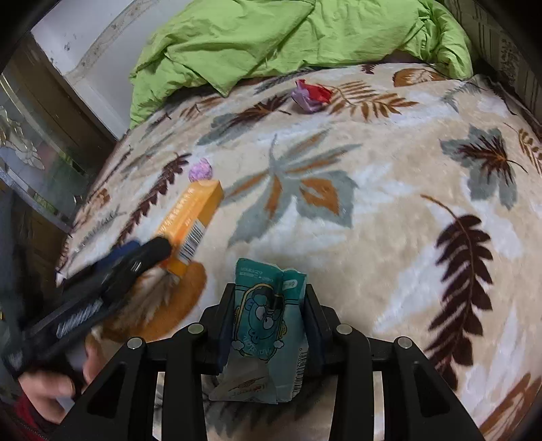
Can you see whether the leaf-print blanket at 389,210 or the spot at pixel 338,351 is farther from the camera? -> the leaf-print blanket at 389,210
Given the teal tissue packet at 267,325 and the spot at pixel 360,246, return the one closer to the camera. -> the teal tissue packet at 267,325
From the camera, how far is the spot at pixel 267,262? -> 16.6 cm
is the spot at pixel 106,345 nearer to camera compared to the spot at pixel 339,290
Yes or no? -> no
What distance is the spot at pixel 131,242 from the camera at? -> 19.0 cm
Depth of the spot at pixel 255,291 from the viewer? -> 10.3 cm
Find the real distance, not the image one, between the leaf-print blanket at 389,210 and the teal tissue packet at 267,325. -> 12.8 cm
